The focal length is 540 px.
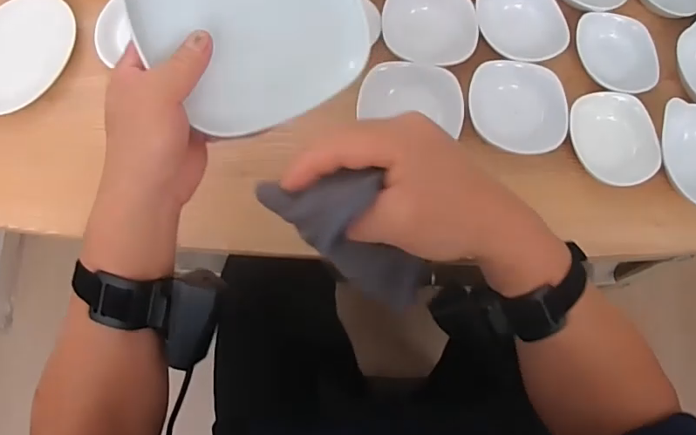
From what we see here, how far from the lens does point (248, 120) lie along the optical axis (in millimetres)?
360

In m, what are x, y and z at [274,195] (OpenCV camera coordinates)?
(-0.046, -0.014, 0.328)

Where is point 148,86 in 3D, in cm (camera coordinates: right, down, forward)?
(-12.6, -8.1, 31.5)

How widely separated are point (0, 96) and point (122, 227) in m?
0.335

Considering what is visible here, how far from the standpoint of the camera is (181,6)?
33.1cm

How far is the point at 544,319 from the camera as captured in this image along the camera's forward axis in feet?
1.065

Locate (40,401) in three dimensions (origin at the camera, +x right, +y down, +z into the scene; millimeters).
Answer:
(-216, 144, 328)

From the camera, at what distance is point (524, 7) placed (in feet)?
1.681

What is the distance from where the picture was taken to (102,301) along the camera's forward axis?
322 mm

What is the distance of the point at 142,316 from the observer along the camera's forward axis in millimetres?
336

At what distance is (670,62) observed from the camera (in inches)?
19.34

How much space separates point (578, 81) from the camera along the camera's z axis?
502 millimetres

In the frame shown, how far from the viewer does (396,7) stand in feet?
1.711
